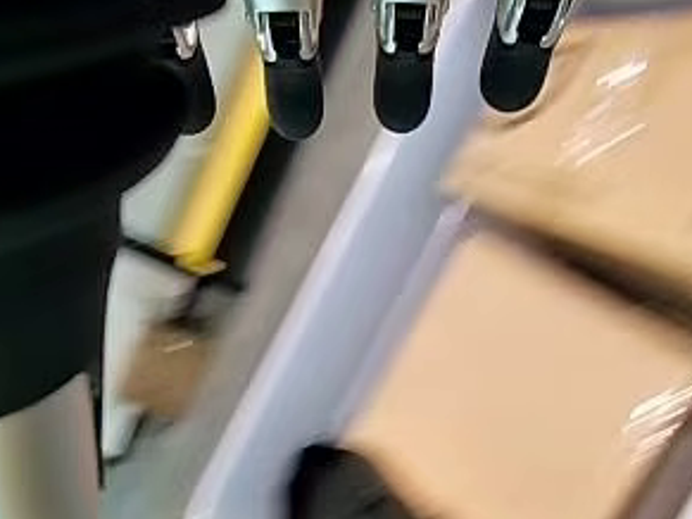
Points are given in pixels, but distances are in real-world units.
Question: How far do you reckon pixel x=39, y=382 is from pixel x=688, y=29?
Answer: Approximately 35.5 cm.

Question: How far does the camera sit from pixel x=633, y=98?
Answer: Approximately 36.2 cm.

Question: Is the camera closer to pixel x=36, y=441 than to pixel x=502, y=477? (yes/no)
Answer: Yes.

Question: how far is pixel x=593, y=72 from pixel x=36, y=441 in real life
Answer: Approximately 37.7 cm.

Question: Distance from pixel x=474, y=401 to pixel x=502, y=477?
Answer: Approximately 4.8 cm.

